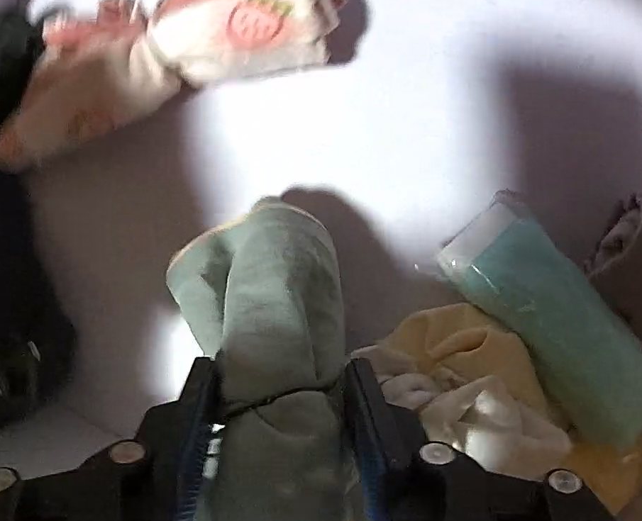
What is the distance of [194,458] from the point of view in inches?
3.23

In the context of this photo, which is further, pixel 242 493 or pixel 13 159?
pixel 13 159

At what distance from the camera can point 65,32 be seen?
170mm

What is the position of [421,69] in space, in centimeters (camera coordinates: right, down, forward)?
(4.1, -7.5, 15.9)

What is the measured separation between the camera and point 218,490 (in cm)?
9.4

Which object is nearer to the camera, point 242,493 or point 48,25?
point 242,493

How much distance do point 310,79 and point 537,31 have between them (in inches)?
3.99

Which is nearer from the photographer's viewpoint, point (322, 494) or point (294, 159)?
point (322, 494)

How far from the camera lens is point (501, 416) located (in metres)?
0.115

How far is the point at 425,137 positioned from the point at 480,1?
68 millimetres

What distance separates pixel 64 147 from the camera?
0.183m

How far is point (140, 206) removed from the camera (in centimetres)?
18.1

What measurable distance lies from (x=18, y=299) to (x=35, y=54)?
0.435 feet

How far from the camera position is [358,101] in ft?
0.536

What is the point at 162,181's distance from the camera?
17.9 centimetres

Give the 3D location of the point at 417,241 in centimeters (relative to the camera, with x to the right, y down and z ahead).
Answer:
(3.7, -0.7, 16.5)

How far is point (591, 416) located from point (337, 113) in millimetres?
151

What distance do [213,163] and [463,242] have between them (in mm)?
105

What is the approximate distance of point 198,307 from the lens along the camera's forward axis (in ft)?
0.428

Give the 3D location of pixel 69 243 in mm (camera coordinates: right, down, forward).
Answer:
(-123, -8, 188)

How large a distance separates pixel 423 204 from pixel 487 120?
0.043m
